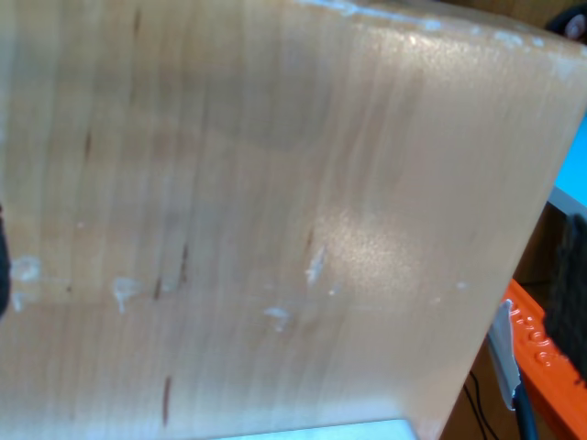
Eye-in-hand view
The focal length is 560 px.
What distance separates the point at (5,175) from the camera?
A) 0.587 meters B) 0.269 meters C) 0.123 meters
C) 0.123 meters

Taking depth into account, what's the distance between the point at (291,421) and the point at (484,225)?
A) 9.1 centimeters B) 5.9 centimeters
A) 9.1 centimeters

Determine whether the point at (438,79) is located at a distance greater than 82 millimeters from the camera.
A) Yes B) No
A) Yes

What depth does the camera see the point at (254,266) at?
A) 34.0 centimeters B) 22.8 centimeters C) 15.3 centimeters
C) 15.3 centimeters

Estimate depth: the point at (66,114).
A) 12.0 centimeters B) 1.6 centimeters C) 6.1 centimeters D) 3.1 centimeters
A) 12.0 centimeters

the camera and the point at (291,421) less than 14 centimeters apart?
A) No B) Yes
A) No

